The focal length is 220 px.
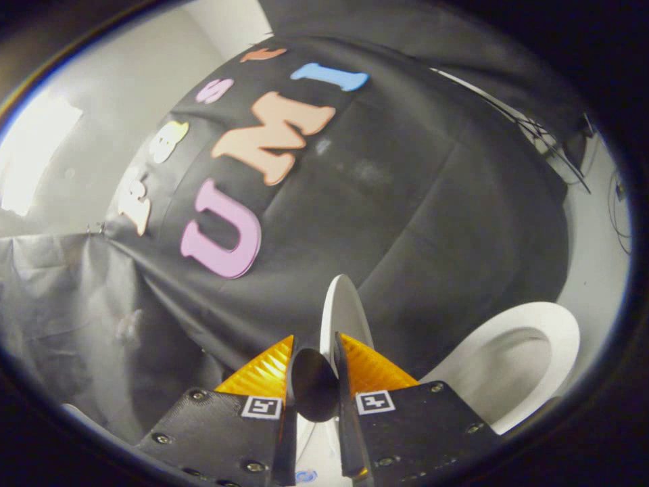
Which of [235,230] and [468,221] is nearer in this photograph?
[468,221]

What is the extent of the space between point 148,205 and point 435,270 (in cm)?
113.4

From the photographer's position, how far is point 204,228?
2.245 ft

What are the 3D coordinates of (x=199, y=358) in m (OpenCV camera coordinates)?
(-0.408, 0.433, 0.547)

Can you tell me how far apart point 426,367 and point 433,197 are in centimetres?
58.9

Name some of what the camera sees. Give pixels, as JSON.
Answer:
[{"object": "room wall", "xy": [99, 122]}, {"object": "small square tag", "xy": [261, 407]}, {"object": "toilet bowl", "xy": [518, 358]}, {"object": "toilet lid", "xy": [341, 304]}]

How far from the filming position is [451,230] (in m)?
0.535

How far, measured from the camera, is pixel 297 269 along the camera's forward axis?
0.625 meters

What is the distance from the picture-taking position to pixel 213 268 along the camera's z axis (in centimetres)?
68.5

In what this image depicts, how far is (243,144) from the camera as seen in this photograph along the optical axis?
2.081ft

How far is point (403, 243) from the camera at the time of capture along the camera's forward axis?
1.854ft

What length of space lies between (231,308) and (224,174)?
51.8 cm

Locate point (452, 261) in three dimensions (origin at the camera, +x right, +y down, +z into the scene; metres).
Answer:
(0.353, 0.052, 0.536)

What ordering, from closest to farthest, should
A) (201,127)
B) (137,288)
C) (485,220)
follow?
(485,220) → (137,288) → (201,127)

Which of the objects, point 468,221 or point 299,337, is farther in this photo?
point 299,337

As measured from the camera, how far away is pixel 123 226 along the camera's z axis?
0.798 m

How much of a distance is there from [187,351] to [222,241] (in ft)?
1.466

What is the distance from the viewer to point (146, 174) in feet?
2.437
